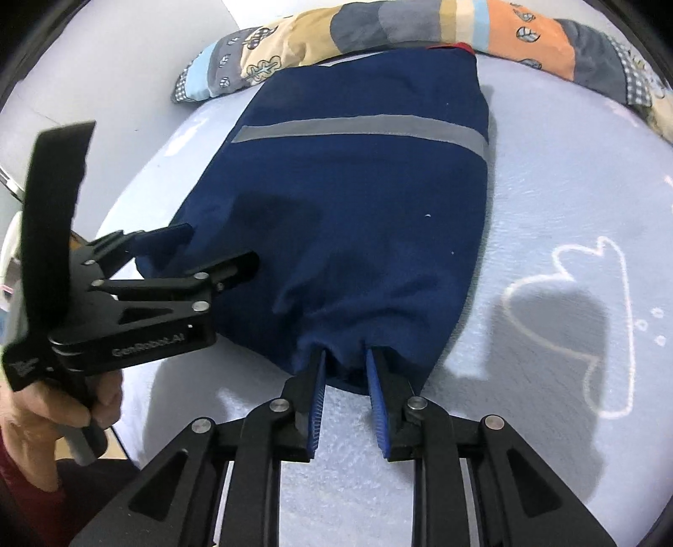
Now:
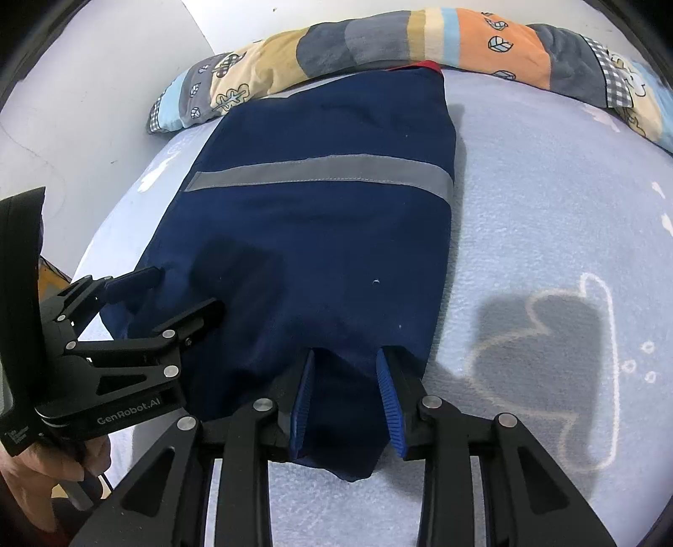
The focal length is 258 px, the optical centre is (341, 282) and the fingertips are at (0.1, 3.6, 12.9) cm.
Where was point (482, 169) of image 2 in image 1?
[511, 141]
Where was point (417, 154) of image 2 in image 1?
[457, 119]
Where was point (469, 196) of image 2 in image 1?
[500, 162]
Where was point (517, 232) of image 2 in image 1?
[543, 195]
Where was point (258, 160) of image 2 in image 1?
[308, 116]
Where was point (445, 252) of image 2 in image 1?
[483, 202]
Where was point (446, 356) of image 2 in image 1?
[485, 291]
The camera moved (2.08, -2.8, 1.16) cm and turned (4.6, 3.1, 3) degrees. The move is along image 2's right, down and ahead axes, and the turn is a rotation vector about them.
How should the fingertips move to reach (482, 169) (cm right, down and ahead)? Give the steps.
In image 1: (511, 141)
Lens distortion: too large to triangulate
Estimated depth: about 17.9 cm
Right of the camera: about 11.9 cm
Down from the camera: about -9.5 cm
From the fingertips = (right, down, depth) - fingertips = (11.9, -9.5, 17.9) - (0.1, 3.6, 12.9) = (11.8, -13.1, 5.0) cm
Between the fingers? no
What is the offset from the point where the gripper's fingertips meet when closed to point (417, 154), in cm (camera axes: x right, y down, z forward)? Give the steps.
In image 1: (457, 119)
Lens distortion: too large to triangulate
Estimated depth: about 15.5 cm
Right of the camera: about 5.2 cm
Down from the camera: about -8.7 cm
From the fingertips = (right, down, depth) - fingertips = (5.2, -8.7, 15.5) - (0.1, 3.6, 12.9) = (5.1, -12.3, 2.6) cm
Between the fingers? no
